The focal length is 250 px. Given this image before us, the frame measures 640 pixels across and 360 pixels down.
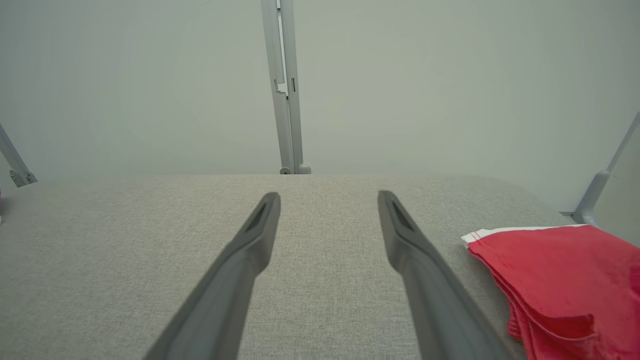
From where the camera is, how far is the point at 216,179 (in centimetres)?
46.5

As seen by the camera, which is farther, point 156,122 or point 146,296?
point 156,122

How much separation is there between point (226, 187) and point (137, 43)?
53.4 cm

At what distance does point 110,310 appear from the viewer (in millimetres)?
230

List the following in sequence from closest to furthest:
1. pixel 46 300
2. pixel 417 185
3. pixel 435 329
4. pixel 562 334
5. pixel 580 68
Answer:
pixel 435 329 < pixel 562 334 < pixel 46 300 < pixel 417 185 < pixel 580 68

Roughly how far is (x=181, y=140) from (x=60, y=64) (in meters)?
0.390

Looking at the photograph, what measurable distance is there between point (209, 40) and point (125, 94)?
1.025 ft

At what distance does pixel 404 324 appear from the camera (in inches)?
8.46

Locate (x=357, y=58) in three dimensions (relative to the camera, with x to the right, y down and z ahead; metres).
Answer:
(0.097, -0.314, 0.631)

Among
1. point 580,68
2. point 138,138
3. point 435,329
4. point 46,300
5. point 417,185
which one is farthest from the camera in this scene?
point 138,138

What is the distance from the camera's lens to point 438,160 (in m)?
0.747

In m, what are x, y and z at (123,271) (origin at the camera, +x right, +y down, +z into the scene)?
(-0.218, 0.102, 0.268)

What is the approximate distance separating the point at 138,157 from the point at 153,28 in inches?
15.77

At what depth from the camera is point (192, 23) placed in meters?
0.605

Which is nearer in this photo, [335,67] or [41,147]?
[335,67]

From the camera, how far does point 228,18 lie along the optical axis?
0.595 meters

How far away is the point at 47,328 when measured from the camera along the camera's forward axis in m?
0.214

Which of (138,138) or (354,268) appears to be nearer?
(354,268)

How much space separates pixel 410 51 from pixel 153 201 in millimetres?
649

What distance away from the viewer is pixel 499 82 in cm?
62.8

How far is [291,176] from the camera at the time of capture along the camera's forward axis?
0.468 m

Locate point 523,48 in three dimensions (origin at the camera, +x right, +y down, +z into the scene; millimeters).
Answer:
(501, -325, 586)

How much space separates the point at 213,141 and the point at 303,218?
53.9cm
